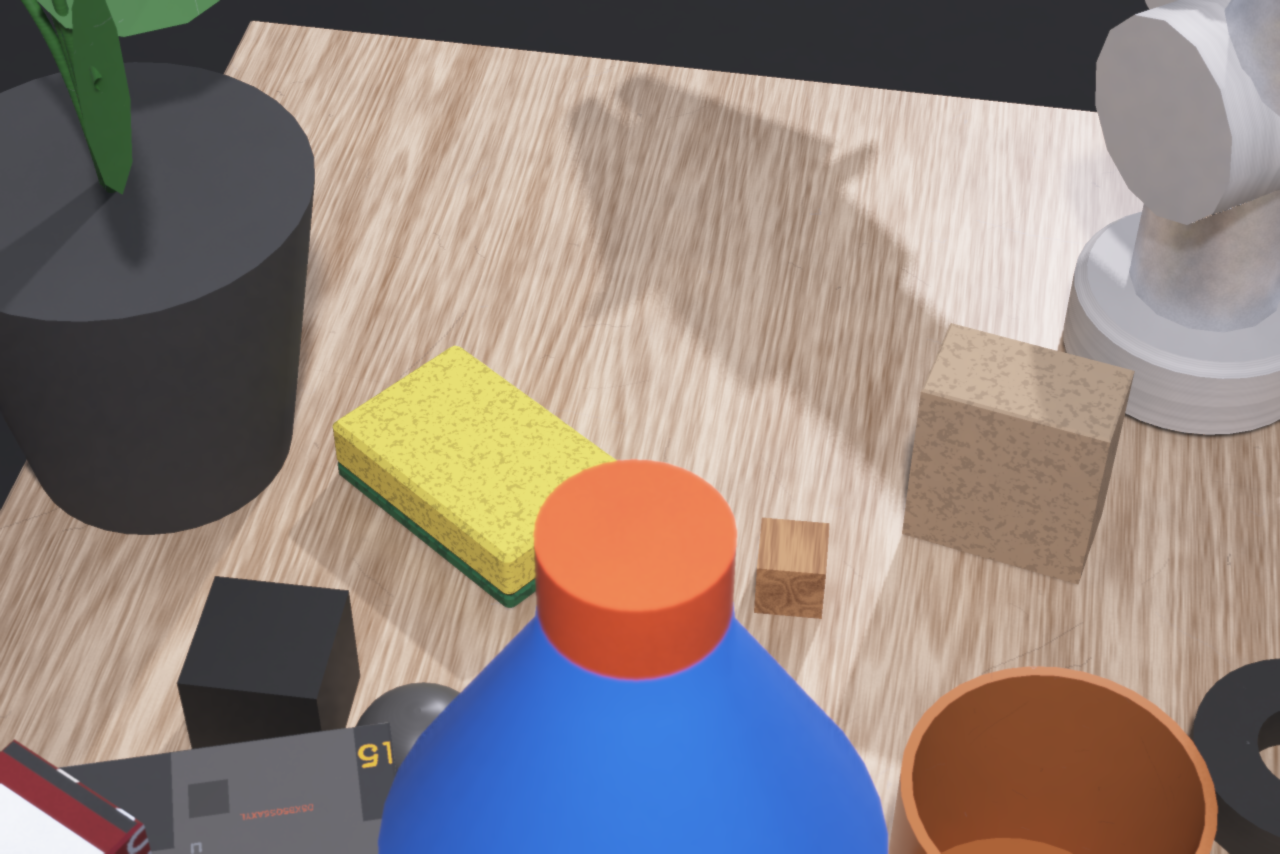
**Let me know the depth of the box @ (1014, 451). In cm, please. Round it. Number only.**
70

**quick q: the cube @ (791, 568) under 92cm from the cam?**
Yes

**Give me the depth of the sponge @ (463, 466). In cm, please. Round it. Number only.**
73

**ok so the point at (4, 794) and the point at (527, 552), which one is further away from the camera in this shot**
point at (527, 552)

